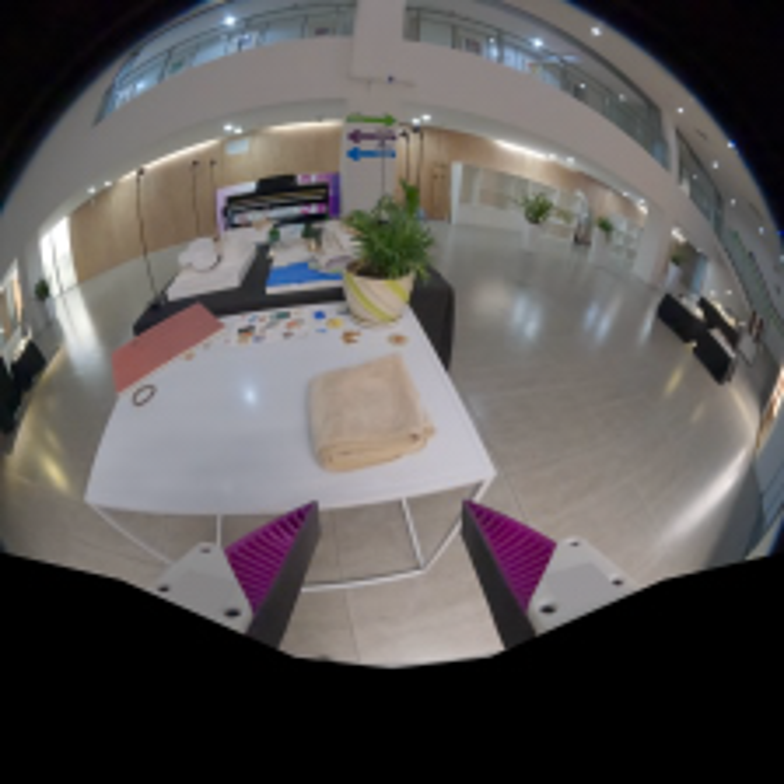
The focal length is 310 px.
When the tan towel at pixel column 365, row 414 is moved to the potted plant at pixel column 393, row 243, is the motion up or down in the image?
A) up
B) down
A)

Would the robot find the tan towel at pixel column 365, row 414 narrow enough for its fingers, which open to 300 mm?
A) Yes
B) No
A)

